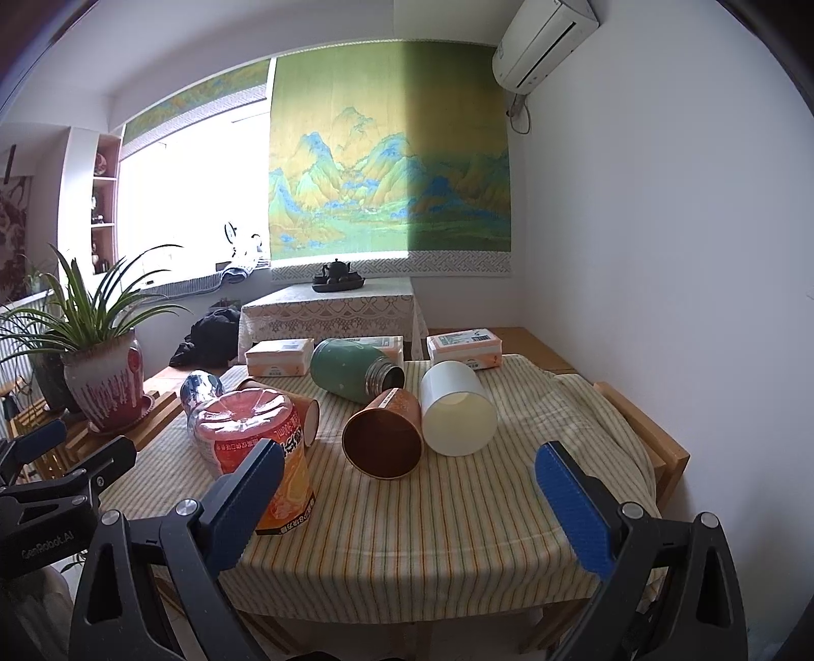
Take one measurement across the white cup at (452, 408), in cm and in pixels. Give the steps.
True size ≈ 7.0 cm
Edge pixels: (421, 411), (494, 405)
Size in pixels = √((494 - 421)² + (411 - 405)²) = 73 px
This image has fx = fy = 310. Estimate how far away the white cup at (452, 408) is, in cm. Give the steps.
Distance from the camera = focal length × true size / size in pixels = 310 × 7.0 / 73 = 29.7 cm
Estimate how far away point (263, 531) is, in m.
0.200
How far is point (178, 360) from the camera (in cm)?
139.7
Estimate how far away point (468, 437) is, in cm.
30.0
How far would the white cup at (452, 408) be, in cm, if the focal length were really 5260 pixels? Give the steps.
Distance from the camera = focal length × true size / size in pixels = 5260 × 7.0 / 73 = 504.4 cm
